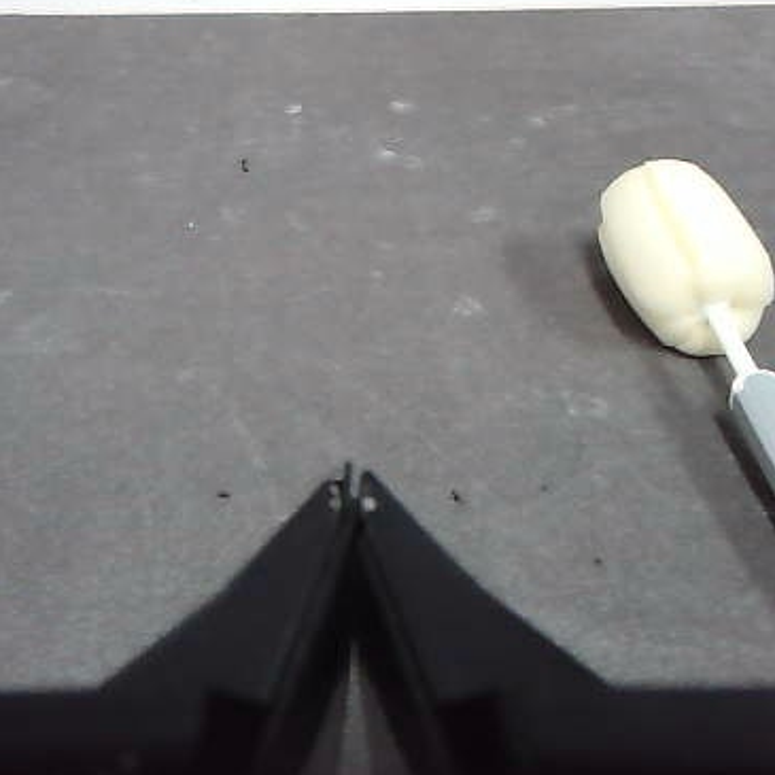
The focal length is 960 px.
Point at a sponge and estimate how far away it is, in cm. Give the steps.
Position in the image: (682, 249)
Edge pixels: (625, 293), (744, 219)
Apparent span = √((744 − 625)² + (293 − 219)²) = 140 px
Real span ≈ 5.1 cm
Distance from the camera = focal length × real span ÷ apparent span = 960 × 5.1 ÷ 140 = 35.0 cm
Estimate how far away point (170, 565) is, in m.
0.28
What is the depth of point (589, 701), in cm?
5.7
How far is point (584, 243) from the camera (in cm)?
43.6
